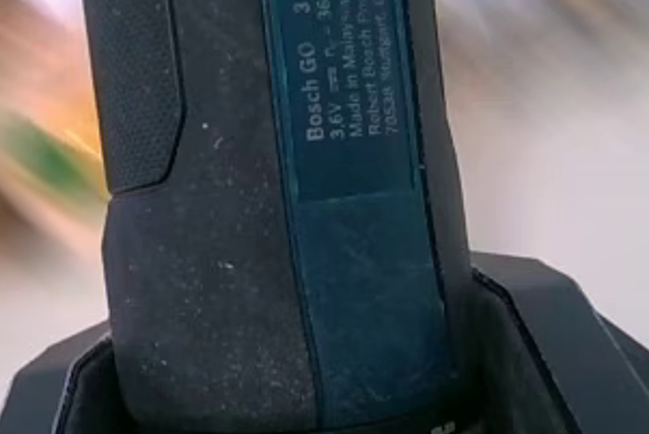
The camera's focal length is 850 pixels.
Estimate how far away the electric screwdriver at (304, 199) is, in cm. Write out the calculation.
Physical size: about 3.2 cm
Opposite edges: (106, 223), (457, 181)
Size in pixels = sqrt((457 - 106)^2 + (223 - 181)^2) = 354 px
Distance from the camera = focal length * physical size / size in pixels = 850 * 3.2 / 354 = 7.7 cm
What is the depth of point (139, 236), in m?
0.076
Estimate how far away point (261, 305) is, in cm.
7.2
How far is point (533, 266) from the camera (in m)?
0.082
